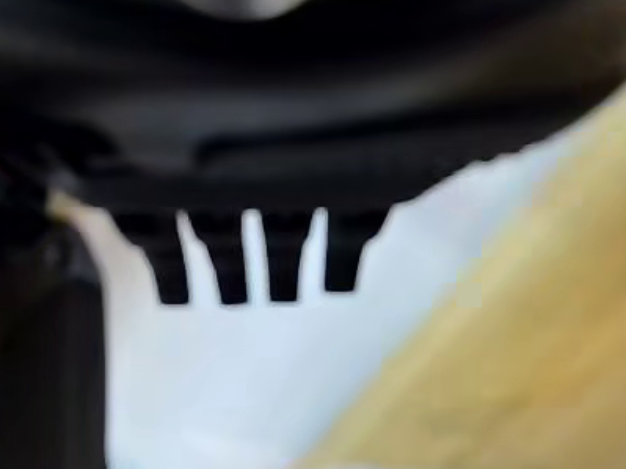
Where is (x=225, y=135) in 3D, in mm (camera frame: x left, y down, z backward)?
(11, -12, -58)

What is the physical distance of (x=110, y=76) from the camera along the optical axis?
0.050m

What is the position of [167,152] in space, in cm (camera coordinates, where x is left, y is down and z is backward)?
(1.9, -1.0, -6.0)

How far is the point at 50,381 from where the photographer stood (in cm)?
7.1

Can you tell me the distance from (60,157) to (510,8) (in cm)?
5.4

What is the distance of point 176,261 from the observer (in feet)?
0.364

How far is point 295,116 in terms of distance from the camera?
0.055 metres

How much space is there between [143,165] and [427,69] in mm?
37

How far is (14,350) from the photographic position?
0.065m

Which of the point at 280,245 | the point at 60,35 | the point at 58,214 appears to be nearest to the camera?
the point at 60,35

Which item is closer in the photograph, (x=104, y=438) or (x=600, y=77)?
(x=600, y=77)

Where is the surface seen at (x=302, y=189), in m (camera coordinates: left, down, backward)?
(0.002, -0.006, -0.070)

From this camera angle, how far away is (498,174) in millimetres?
354

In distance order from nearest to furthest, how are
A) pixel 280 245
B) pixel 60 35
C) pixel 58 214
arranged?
1. pixel 60 35
2. pixel 58 214
3. pixel 280 245

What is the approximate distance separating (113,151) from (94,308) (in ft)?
0.104

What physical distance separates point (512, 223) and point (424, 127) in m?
0.274

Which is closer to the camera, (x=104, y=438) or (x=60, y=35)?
(x=60, y=35)

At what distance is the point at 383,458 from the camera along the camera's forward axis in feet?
0.985

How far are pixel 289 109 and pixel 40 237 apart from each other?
0.137 ft

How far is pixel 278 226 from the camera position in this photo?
0.104m

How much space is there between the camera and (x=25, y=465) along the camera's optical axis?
70 mm

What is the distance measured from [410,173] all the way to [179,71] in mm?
33

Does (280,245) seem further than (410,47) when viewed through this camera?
Yes
